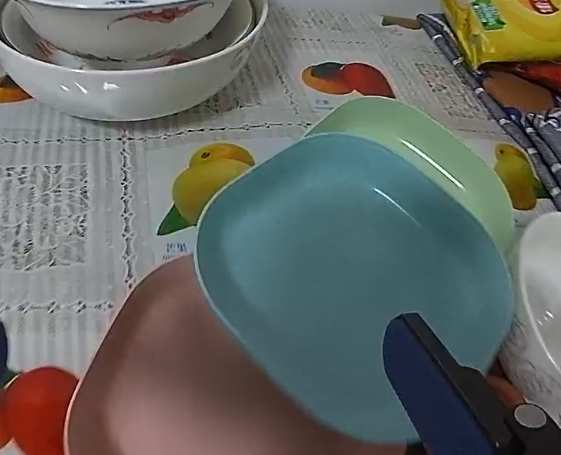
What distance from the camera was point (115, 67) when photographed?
258 millimetres

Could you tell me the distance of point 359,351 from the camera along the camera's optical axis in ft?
0.692

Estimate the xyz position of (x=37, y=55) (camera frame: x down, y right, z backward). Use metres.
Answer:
(-0.106, -0.148, -0.249)

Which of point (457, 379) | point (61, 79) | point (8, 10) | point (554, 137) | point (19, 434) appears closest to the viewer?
point (457, 379)

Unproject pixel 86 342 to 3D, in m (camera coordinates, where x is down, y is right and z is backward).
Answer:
(0.058, -0.092, -0.210)

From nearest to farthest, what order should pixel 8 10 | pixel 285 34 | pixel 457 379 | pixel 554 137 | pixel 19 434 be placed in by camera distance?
pixel 457 379 < pixel 19 434 < pixel 8 10 < pixel 554 137 < pixel 285 34

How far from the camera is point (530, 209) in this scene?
0.343 meters

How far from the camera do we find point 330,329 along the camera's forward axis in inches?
8.40

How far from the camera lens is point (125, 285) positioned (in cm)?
23.0

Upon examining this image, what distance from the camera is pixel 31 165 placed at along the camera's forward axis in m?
0.257

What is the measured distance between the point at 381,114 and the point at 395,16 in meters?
0.239

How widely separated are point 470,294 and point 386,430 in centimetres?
8.9

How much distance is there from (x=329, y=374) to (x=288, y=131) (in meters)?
0.175

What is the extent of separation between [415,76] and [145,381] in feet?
1.138

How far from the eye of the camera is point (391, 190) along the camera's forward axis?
0.249 metres

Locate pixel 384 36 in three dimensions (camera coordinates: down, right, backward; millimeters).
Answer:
(-187, 110, -438)

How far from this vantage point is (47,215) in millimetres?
243

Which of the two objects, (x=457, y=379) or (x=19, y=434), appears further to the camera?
(x=19, y=434)

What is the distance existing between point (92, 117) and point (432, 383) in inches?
9.53

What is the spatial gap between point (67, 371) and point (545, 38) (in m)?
0.474

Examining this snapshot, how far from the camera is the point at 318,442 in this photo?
202 mm

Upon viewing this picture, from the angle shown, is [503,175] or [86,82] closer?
[86,82]

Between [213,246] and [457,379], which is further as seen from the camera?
[213,246]
